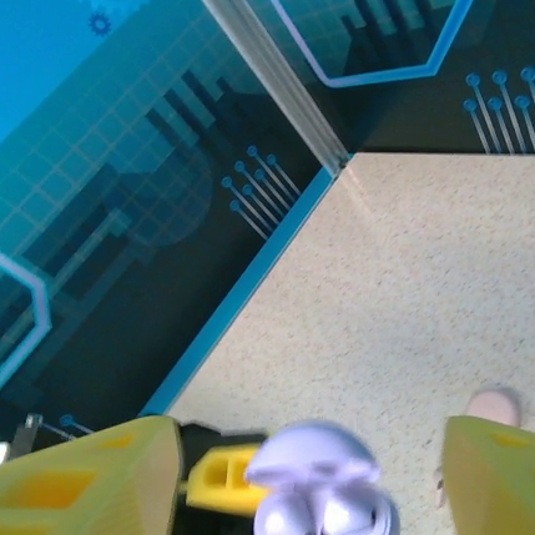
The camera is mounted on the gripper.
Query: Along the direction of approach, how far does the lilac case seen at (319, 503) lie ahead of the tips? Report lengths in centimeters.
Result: 3.9
